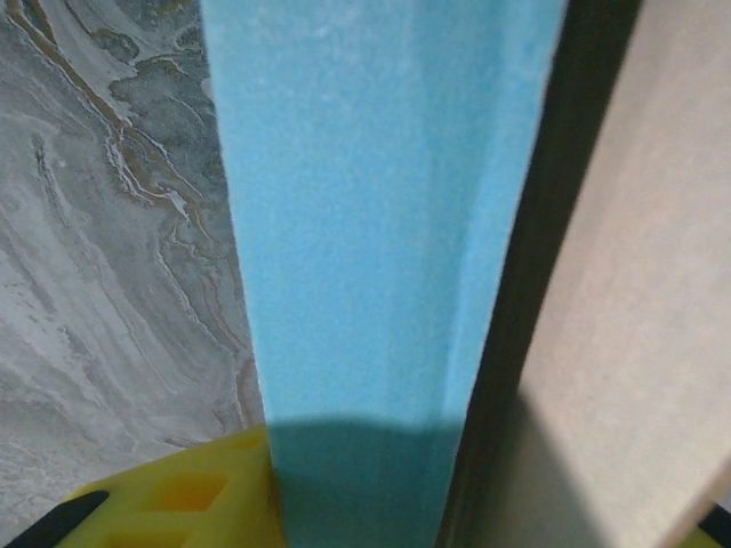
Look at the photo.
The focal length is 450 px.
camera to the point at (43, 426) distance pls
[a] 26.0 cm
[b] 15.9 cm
[b]
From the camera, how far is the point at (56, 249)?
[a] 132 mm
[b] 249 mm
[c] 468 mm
[a]
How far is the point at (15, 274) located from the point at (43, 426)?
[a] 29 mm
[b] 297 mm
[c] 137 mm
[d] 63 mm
[d]
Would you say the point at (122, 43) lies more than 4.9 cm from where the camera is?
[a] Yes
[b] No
[a]
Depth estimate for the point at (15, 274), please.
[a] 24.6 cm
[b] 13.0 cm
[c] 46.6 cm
[b]
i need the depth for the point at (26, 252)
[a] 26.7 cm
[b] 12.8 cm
[b]
